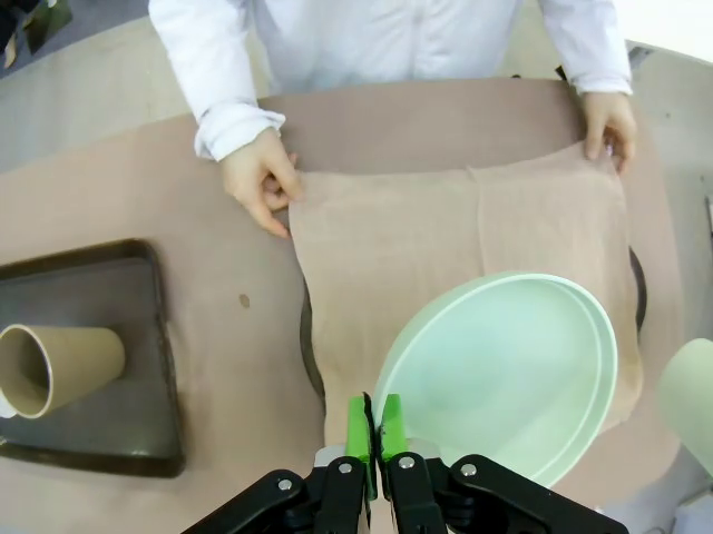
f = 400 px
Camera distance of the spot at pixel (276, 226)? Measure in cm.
approx. 41.6 cm

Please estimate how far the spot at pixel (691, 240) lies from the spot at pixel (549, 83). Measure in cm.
approx. 126.3 cm

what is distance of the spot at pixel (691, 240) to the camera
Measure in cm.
approx. 118.3 cm

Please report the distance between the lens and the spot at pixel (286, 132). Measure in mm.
approx. 449 mm

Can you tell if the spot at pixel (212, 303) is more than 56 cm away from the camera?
nope

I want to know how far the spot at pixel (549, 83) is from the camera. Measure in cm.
approx. 49.9 cm

